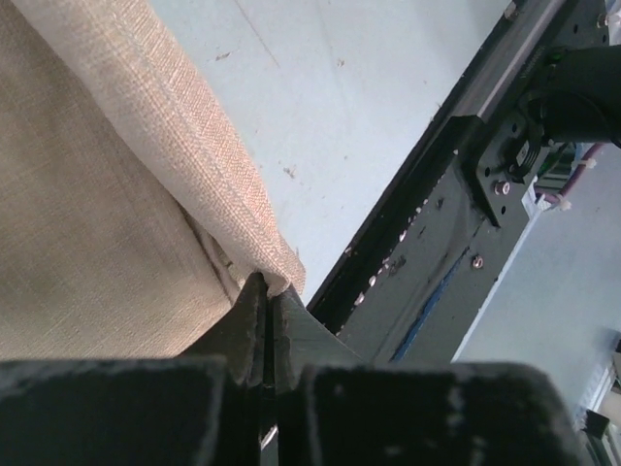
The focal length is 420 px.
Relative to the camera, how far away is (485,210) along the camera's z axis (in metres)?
0.30

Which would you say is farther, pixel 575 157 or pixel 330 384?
pixel 575 157

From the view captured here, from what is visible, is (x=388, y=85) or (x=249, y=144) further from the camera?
(x=388, y=85)

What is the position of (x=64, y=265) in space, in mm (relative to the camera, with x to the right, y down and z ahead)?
(-84, 11, 136)

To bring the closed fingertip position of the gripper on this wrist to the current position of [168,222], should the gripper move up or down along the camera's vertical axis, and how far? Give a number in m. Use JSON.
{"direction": "up", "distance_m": 0.022}

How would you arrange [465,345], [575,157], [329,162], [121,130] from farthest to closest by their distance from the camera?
[575,157]
[465,345]
[329,162]
[121,130]

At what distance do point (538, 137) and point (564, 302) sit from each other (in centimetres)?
22.2

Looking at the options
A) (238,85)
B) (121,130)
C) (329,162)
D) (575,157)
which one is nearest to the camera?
(121,130)

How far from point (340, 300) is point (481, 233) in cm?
13.1

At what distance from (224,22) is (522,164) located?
23.9cm

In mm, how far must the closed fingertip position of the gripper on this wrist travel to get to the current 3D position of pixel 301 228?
59

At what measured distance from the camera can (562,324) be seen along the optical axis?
0.46 meters

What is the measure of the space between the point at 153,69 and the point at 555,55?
0.955 feet

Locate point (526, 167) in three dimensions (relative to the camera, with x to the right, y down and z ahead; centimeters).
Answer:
(15.5, -4.7, 31.2)

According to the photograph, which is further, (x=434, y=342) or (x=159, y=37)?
(x=434, y=342)

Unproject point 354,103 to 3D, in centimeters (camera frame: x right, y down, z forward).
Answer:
(2.1, -6.4, 20.9)

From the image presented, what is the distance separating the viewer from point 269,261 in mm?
134

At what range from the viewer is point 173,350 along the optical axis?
0.559ft

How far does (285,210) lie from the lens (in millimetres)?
195

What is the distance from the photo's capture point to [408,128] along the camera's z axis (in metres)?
0.24

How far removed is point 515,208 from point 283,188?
0.697ft

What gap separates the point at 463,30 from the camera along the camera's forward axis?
25.4cm

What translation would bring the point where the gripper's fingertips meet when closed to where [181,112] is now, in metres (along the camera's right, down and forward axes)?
(-0.025, -0.055, -0.026)

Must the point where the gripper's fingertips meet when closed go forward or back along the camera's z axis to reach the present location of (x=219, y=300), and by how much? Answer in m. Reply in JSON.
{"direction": "forward", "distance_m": 0.028}

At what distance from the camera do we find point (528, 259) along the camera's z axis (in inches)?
14.57

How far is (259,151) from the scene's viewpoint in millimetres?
179

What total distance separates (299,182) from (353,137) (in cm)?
4.0
